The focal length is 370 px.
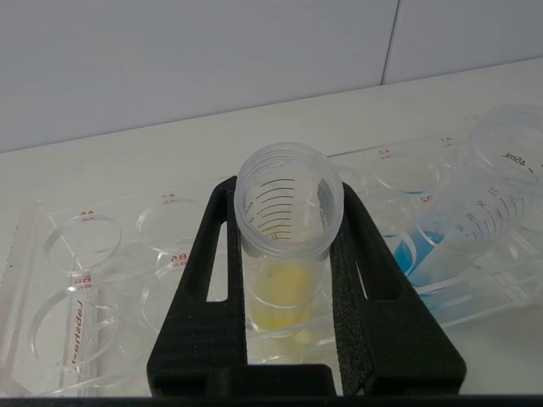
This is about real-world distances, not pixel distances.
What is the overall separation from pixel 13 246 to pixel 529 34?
1.701ft

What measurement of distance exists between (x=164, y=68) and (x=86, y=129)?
9.3 centimetres

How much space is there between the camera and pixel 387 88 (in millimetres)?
386

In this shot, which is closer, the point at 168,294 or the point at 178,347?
the point at 178,347

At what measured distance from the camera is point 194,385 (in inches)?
2.57

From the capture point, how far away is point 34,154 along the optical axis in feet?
1.027

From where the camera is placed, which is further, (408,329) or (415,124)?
(415,124)

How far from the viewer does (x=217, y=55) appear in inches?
12.36

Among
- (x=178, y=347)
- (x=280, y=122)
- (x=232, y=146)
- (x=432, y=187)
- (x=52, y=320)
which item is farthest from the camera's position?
(x=280, y=122)

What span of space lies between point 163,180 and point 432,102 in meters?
0.274

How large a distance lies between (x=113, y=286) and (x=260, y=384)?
18.8cm

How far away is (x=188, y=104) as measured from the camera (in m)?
0.336

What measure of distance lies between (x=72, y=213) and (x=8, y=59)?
0.431 feet

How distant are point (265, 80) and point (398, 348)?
1.023 ft

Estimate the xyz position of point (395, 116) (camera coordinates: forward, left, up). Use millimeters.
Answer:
(354, -118, 83)

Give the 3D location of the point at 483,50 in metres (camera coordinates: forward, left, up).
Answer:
(0.392, -0.223, 0.161)

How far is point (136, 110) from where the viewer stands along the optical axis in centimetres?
32.6

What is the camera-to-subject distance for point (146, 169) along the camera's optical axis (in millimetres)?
296

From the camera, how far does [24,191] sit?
0.280m

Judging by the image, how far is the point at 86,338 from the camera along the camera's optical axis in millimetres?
196

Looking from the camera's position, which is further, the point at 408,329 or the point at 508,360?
the point at 508,360

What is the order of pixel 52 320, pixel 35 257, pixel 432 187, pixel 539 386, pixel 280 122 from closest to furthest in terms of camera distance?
pixel 539 386
pixel 52 320
pixel 35 257
pixel 432 187
pixel 280 122

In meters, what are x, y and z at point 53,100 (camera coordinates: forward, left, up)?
(0.298, 0.186, 0.088)
